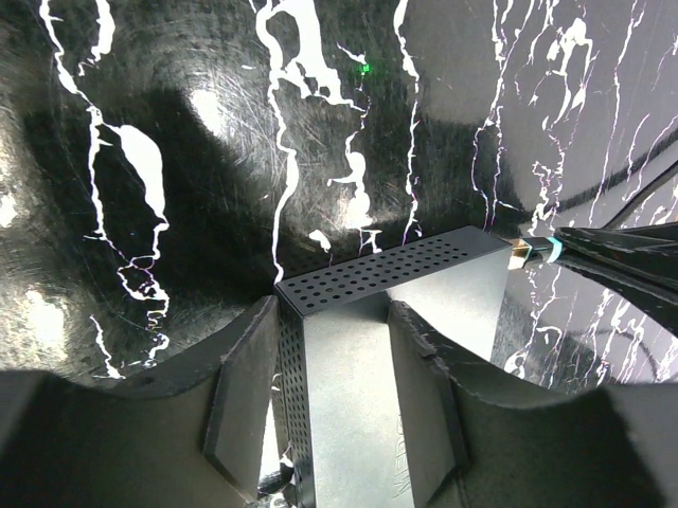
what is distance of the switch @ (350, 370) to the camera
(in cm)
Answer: Looks like 15.3 cm.
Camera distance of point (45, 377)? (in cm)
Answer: About 3.6 cm.
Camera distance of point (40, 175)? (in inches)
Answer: The depth is 4.0 in.
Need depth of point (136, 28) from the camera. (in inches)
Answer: Point (136, 28) sits about 3.9 in away.
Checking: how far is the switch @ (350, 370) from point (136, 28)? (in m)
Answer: Approximately 0.124 m.
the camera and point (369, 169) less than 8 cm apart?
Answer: no
